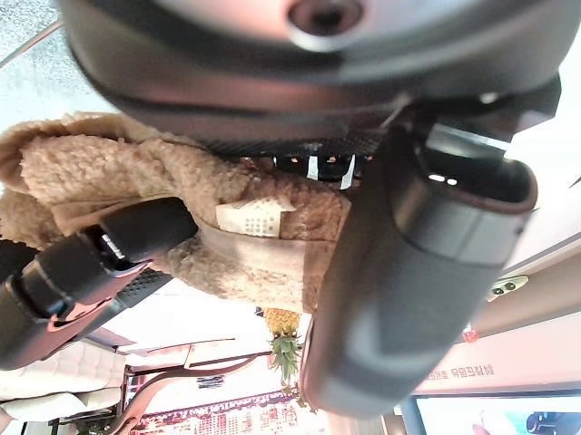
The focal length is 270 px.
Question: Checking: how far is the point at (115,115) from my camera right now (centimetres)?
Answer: I'd estimate 9.6 cm.

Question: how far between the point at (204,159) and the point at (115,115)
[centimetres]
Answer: I get 3.7 cm.

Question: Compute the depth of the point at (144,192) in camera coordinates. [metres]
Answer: Roughly 0.098 m.

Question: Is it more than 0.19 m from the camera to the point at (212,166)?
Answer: no

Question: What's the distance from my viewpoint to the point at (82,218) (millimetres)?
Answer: Looks like 96 mm.

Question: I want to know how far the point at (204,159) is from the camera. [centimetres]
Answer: I'd say 9.1 cm.

